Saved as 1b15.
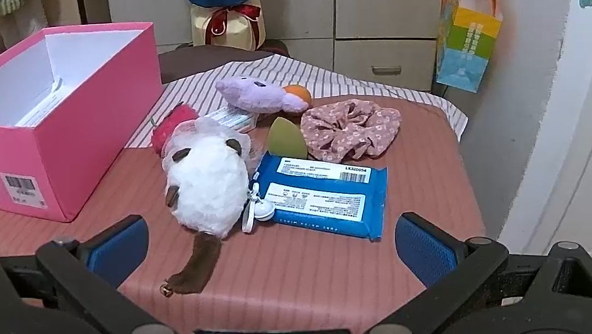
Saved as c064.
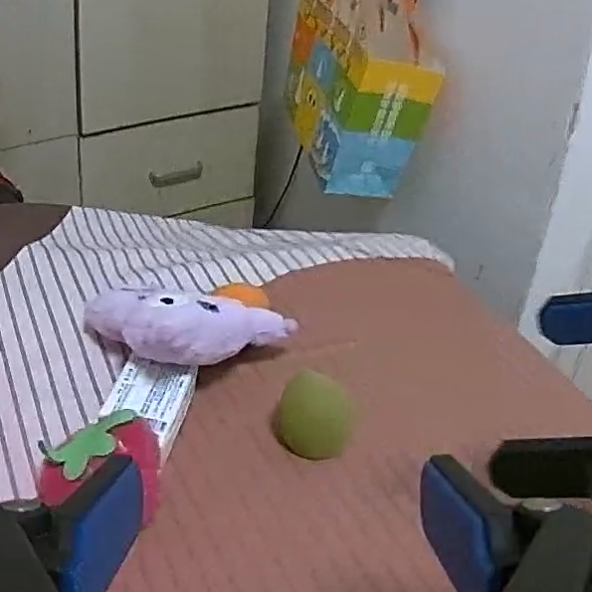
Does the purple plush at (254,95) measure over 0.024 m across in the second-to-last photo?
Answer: yep
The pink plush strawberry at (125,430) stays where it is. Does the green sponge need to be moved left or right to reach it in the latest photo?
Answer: left
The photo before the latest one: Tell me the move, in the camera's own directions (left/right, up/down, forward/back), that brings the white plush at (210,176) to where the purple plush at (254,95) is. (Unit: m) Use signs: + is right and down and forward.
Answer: [+0.031, -0.077, +0.141]
